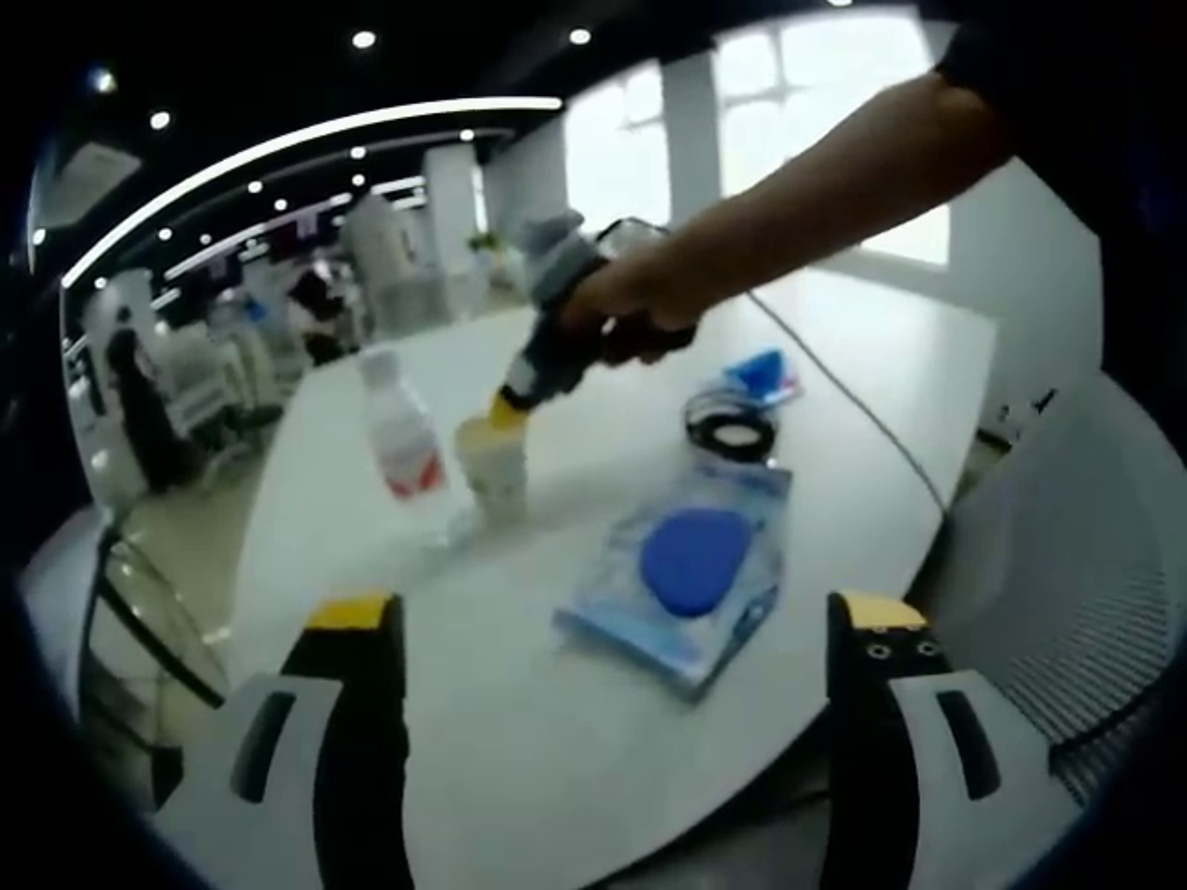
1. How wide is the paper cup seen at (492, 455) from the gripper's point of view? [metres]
0.053 metres.
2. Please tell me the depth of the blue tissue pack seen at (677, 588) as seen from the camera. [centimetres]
25.4 centimetres.
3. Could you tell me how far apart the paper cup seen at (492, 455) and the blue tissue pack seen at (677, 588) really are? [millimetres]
172 millimetres.
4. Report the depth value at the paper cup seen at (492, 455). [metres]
0.302 metres.
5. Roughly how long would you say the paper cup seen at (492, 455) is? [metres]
0.086 metres.
